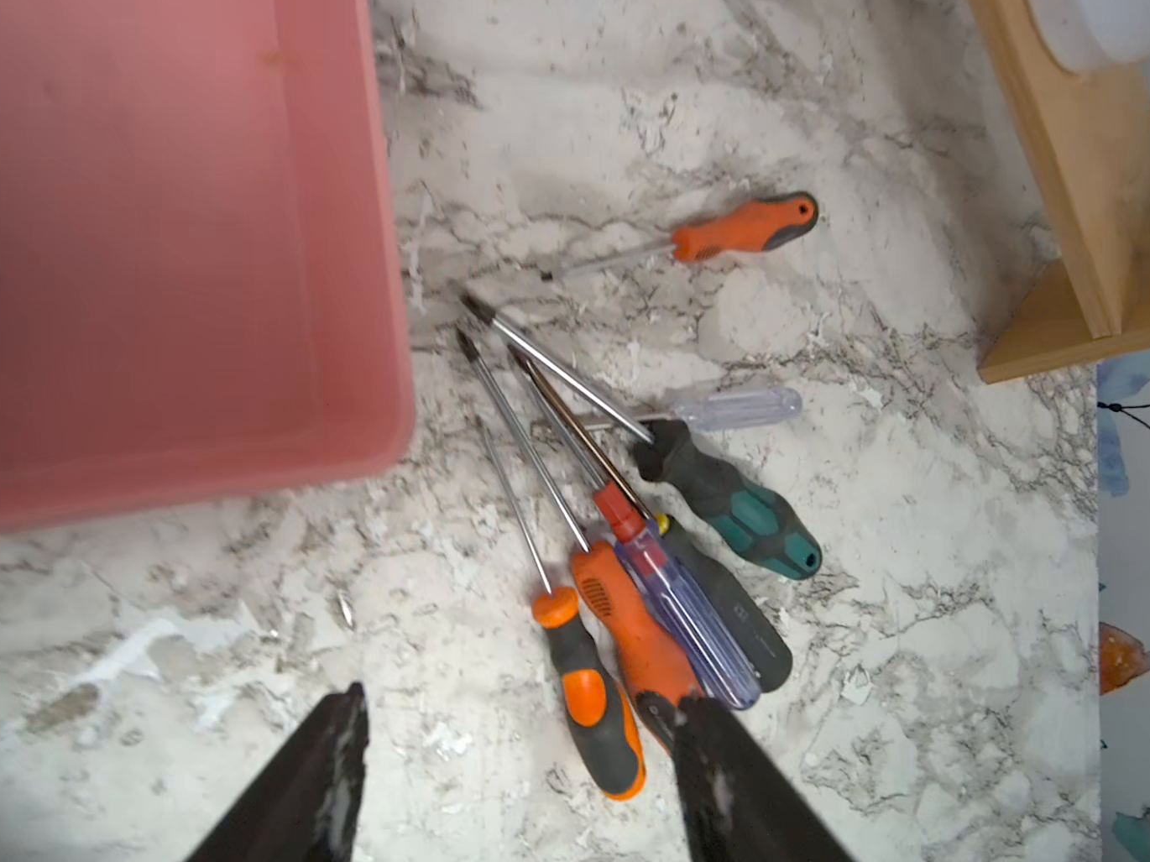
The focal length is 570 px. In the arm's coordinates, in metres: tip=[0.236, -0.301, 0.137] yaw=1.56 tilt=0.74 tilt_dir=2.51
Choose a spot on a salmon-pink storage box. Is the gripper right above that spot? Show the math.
Salmon-pink storage box: at (138, 341)
Where the gripper would land: (356, 589)
Offset right in the image: about -0.070 m
Offset up in the image: about 0.078 m
Image right, in the arm's axes = (cos(yaw), sin(yaw)) = (cos(1.56), sin(1.56)) = (0.011, 1.000)
Image up, in the arm's axes = (-sin(yaw), cos(yaw)) = (-1.000, 0.011)
Move = offset right * image right + offset up * image up = -0.070 * (0.011, 1.000) + 0.078 * (-1.000, 0.011) = (-0.079, -0.069) m
Target = tip + move = (0.236, -0.301) + (-0.079, -0.069) = (0.157, -0.370) m
Distance to move = sqrt((-0.079)^2 + (-0.069)^2) = 0.105 m
Lined up (within 0.02 m)? 0.105 >= 0.02, so no
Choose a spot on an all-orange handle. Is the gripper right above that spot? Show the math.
All-orange handle: at (659, 680)
Where the gripper would land: (356, 589)
Offset right in the image: about 0.112 m
Offset up in the image: about -0.039 m
Image right, in the arm's axes = (cos(yaw), sin(yaw)) = (cos(1.56), sin(1.56)) = (0.011, 1.000)
Image up, in the arm's axes = (-sin(yaw), cos(yaw)) = (-1.000, 0.011)
Move = offset right * image right + offset up * image up = 0.112 * (0.011, 1.000) + (-0.039) * (-1.000, 0.011) = (0.040, 0.112) m
Target = tip + move = (0.236, -0.301) + (0.040, 0.112) = (0.276, -0.189) m
Distance to move = sqrt(0.040^2 + 0.112^2) = 0.119 m
Lined up (within 0.02 m)? 0.119 >= 0.02, so no
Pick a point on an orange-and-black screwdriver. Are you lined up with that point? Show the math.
Orange-and-black screwdriver: at (603, 729)
Where the gripper would land: (356, 589)
Offset right in the image: about 0.091 m
Offset up in the image: about -0.054 m
Image right, in the arm's axes = (cos(yaw), sin(yaw)) = (cos(1.56), sin(1.56)) = (0.011, 1.000)
Image up, in the arm's axes = (-sin(yaw), cos(yaw)) = (-1.000, 0.011)
Move = offset right * image right + offset up * image up = 0.091 * (0.011, 1.000) + (-0.054) * (-1.000, 0.011) = (0.055, 0.090) m
Target = tip + move = (0.236, -0.301) + (0.055, 0.090) = (0.291, -0.211) m
Distance to move = sqrt(0.055^2 + 0.090^2) = 0.105 m
Lined up (within 0.02 m)? 0.105 >= 0.02, so no
